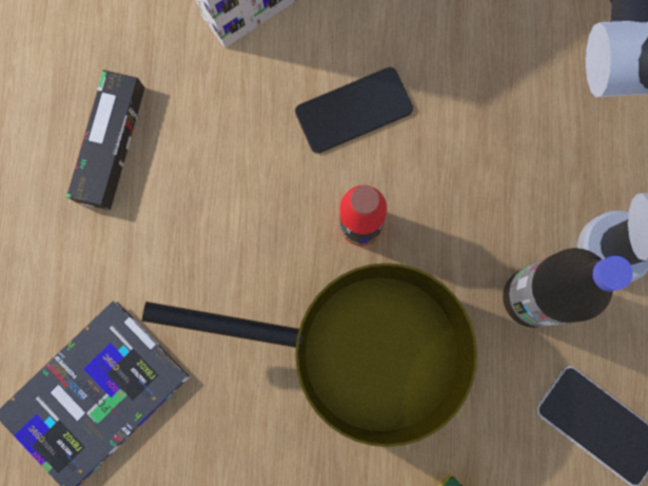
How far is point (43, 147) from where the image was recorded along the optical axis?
1.01 metres

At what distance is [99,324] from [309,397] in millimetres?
288

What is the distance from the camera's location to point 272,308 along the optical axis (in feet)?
3.20

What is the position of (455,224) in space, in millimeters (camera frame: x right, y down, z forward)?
(168, -24, 985)

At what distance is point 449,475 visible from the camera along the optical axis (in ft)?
3.05

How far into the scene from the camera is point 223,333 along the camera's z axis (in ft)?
2.78

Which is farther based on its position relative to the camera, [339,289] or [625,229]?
[339,289]

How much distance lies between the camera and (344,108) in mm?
1001

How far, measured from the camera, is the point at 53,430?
94.1cm

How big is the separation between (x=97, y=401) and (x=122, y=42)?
1.503 ft

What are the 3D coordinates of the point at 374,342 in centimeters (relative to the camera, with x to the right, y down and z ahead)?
(6.3, 12.3, 96.3)

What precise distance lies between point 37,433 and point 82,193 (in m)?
0.29

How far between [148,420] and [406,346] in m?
0.33

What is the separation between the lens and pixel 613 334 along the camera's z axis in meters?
0.96

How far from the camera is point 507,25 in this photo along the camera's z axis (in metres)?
1.02

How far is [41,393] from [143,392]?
0.12m

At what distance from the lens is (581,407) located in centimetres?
94.1

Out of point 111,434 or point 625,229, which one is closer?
point 625,229

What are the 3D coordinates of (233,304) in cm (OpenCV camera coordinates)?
(-11.3, 7.6, 97.7)

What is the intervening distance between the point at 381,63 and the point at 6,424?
0.64 metres
